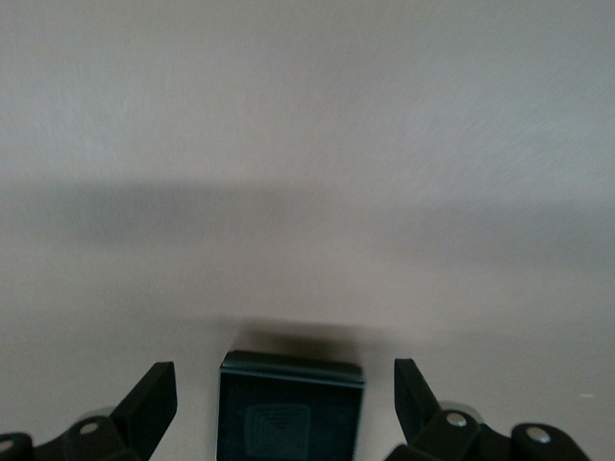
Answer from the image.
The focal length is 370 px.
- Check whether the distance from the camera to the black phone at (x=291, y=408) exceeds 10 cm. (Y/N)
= Y
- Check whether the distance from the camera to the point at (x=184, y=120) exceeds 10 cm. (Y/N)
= Y
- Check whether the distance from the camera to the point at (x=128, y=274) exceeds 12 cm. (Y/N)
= Y
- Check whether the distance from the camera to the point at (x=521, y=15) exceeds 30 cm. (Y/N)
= N
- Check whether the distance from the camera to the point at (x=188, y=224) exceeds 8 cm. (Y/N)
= Y
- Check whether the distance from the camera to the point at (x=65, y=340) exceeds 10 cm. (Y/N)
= Y
